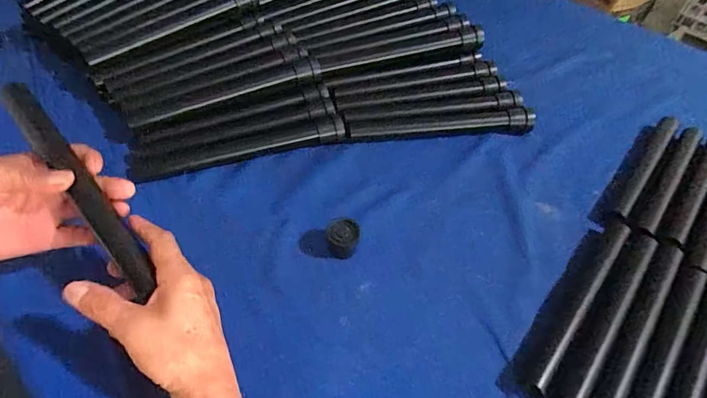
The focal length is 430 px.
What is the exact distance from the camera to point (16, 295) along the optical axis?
0.410 m

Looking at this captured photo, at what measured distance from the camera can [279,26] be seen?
628 mm

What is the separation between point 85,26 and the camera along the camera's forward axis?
0.570m

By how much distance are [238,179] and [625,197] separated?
450mm

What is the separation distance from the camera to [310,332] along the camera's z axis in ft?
1.337

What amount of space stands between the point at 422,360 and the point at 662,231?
301 millimetres

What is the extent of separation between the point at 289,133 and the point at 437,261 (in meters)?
0.239

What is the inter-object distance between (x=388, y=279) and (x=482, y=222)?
137 mm

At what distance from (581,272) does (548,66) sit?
1.231 ft

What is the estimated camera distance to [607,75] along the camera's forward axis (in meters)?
0.681

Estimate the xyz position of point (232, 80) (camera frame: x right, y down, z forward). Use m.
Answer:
(-0.155, -0.152, 0.556)

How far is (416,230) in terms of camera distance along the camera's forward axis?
1.598ft

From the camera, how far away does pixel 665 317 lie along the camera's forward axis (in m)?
0.413

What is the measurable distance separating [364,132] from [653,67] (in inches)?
19.62

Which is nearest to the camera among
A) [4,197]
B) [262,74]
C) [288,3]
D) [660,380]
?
[4,197]

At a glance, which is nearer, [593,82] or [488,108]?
[488,108]

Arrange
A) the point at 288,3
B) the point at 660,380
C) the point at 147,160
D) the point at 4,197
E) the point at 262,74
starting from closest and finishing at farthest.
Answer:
the point at 4,197
the point at 660,380
the point at 147,160
the point at 262,74
the point at 288,3

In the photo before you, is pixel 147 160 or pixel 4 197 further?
pixel 147 160

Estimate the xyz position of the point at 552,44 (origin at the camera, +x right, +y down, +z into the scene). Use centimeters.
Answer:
(33.2, -25.6, 72.1)

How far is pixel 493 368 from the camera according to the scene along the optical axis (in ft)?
1.284

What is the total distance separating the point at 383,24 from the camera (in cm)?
64.9

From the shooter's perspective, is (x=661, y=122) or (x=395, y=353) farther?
(x=661, y=122)

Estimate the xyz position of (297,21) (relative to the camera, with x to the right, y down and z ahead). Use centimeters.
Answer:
(-8.4, -26.5, 64.5)
